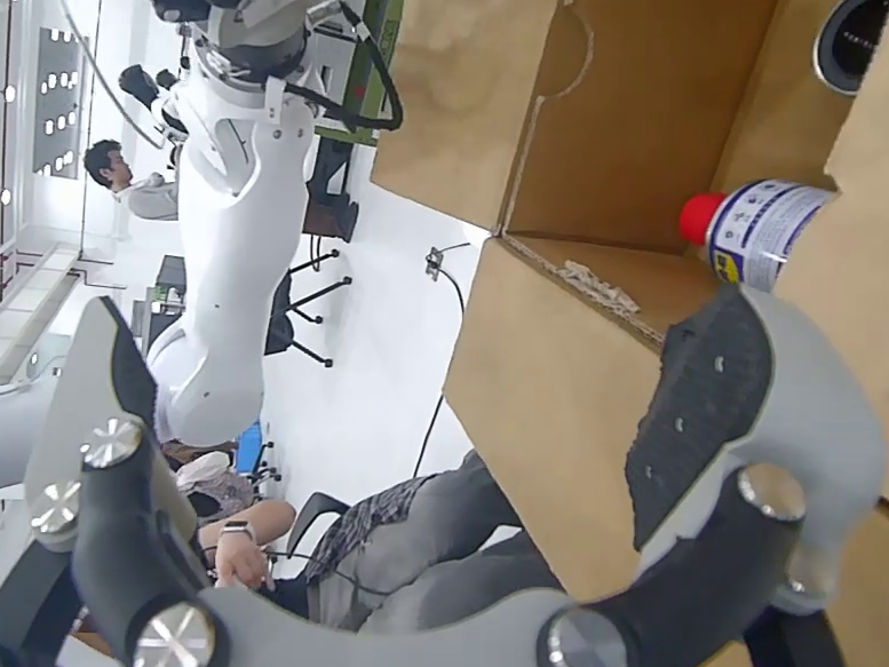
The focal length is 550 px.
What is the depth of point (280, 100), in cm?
35.3
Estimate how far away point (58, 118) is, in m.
6.002
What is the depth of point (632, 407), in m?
0.221
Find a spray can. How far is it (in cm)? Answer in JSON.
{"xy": [752, 221], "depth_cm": 27.4}
